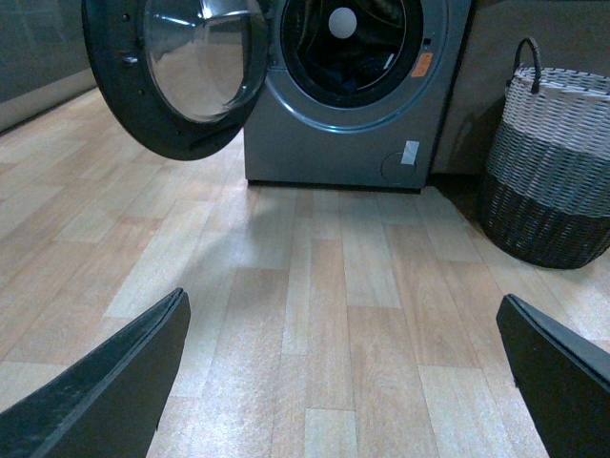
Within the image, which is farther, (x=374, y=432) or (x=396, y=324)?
(x=396, y=324)

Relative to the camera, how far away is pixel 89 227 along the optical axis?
102.1 centimetres

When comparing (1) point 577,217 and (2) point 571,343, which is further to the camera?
(1) point 577,217

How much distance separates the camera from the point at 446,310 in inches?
33.49

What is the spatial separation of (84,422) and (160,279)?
869 mm

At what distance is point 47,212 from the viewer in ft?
3.498

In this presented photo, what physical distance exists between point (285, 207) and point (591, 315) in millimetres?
825

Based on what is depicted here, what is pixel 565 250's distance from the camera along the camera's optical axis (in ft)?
3.162

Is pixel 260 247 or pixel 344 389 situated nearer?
pixel 344 389

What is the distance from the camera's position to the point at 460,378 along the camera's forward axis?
0.699 metres

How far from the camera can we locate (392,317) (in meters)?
0.824

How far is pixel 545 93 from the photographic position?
862 millimetres

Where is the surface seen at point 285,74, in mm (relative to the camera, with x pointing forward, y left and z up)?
(1034, 52, 434)

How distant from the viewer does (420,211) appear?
1.210m

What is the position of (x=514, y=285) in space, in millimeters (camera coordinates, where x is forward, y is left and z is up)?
(937, -520, -127)

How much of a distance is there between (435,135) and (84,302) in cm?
103.7

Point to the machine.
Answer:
(334,143)

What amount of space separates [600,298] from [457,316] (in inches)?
15.54
